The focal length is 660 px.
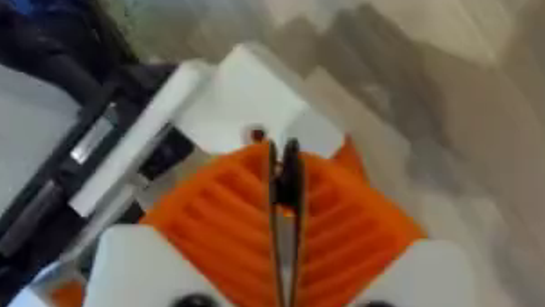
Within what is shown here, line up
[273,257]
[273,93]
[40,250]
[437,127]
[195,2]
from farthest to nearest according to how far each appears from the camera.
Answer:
[195,2]
[437,127]
[40,250]
[273,93]
[273,257]

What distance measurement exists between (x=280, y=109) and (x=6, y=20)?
116mm

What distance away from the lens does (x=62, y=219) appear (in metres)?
0.27

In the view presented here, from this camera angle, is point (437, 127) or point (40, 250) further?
point (437, 127)

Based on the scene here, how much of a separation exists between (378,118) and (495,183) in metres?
0.08

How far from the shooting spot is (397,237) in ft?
0.56

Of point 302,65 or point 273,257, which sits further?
point 302,65

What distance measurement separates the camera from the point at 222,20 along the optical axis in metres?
0.41

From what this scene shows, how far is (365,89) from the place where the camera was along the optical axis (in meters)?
0.39

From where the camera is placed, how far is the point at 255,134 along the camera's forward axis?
0.24 metres

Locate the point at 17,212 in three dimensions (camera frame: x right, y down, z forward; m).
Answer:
(-0.094, 0.022, 0.245)

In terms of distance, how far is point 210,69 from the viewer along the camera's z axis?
0.775 ft

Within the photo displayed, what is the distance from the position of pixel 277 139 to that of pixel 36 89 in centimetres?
8.6

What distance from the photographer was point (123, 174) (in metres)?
0.24

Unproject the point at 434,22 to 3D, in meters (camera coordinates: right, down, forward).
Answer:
(0.089, -0.072, 0.362)

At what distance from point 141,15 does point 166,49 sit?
0.092 ft

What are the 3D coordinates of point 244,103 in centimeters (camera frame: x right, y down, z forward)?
(-1.0, -1.8, 23.7)

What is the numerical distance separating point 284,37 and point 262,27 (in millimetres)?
15

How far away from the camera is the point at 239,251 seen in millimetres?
163

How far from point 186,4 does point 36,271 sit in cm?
20.3

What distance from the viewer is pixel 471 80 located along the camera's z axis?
0.36m

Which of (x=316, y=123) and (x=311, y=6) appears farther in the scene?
(x=311, y=6)

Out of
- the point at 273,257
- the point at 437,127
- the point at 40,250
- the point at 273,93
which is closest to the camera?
the point at 273,257
